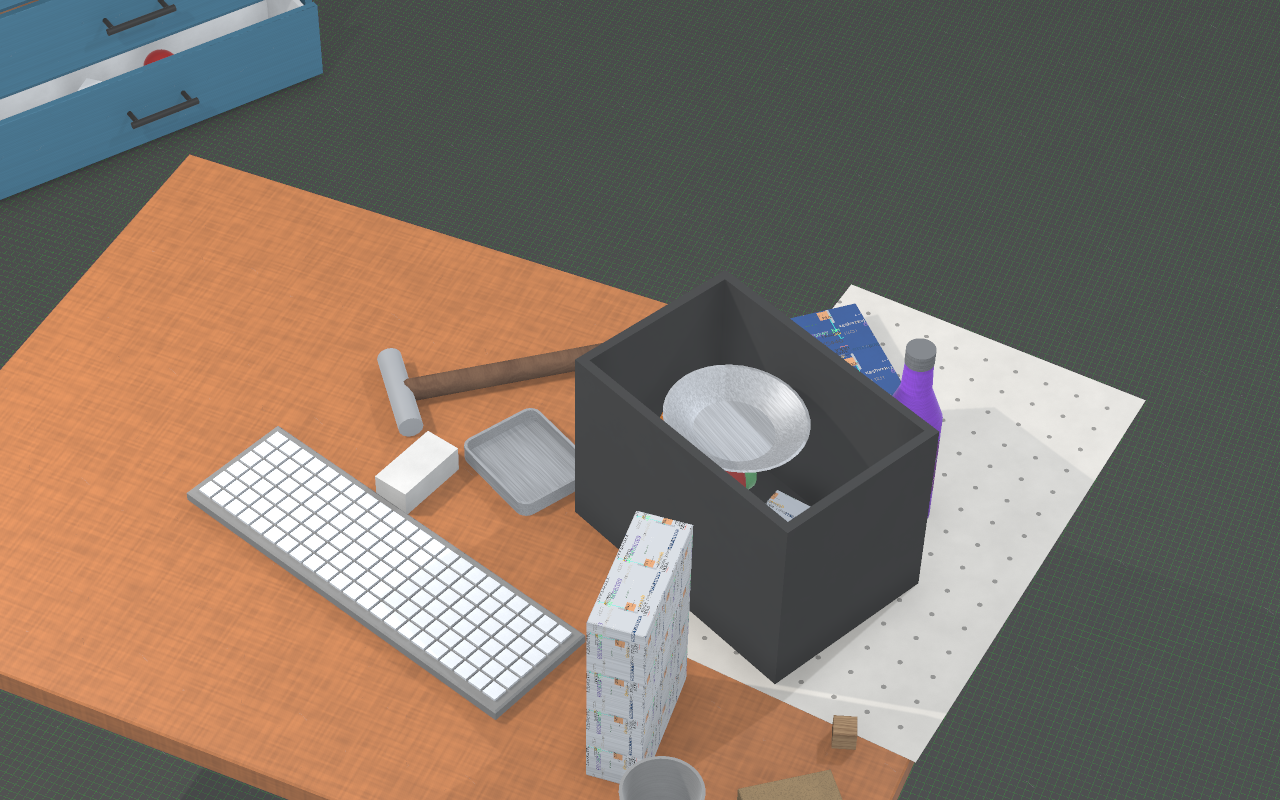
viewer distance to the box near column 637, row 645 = 237 cm.
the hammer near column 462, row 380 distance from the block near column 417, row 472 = 15 cm.
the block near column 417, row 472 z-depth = 276 cm.
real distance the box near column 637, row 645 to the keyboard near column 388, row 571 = 40 cm.
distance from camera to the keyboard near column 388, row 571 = 268 cm.
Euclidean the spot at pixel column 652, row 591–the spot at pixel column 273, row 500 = 53 cm.
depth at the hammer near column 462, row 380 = 287 cm.
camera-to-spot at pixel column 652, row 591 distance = 240 cm.
